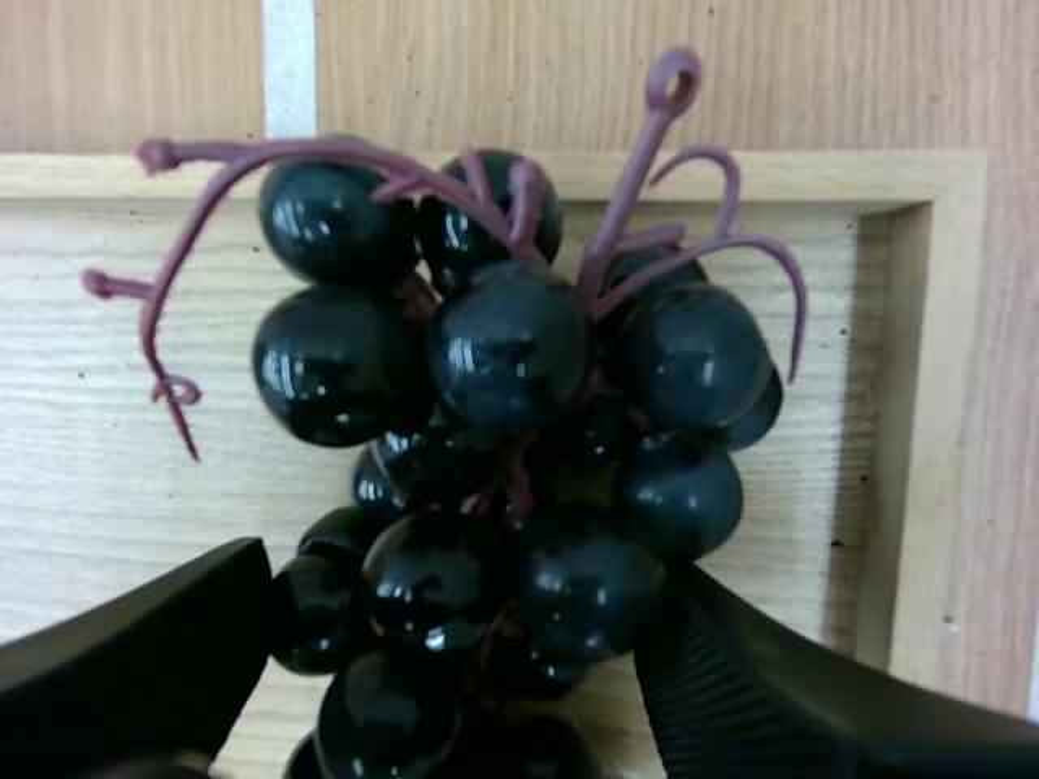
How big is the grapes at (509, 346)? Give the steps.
Real span: about 2.0 cm
Opposite edges: (489, 267), (530, 430)
Span in pixels = sqrt((530 - 489)^2 + (430 - 267)^2) = 168 px
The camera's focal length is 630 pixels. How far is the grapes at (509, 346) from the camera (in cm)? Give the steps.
Depth = focal length * real span / span in pixels = 630 * 2.0 / 168 = 7.5 cm
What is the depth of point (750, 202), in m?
0.10
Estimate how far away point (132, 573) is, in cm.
14.7
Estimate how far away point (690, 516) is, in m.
0.09
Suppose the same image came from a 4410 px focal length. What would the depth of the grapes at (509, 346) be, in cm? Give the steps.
Depth = focal length * real span / span in pixels = 4410 * 2.0 / 168 = 52.5 cm
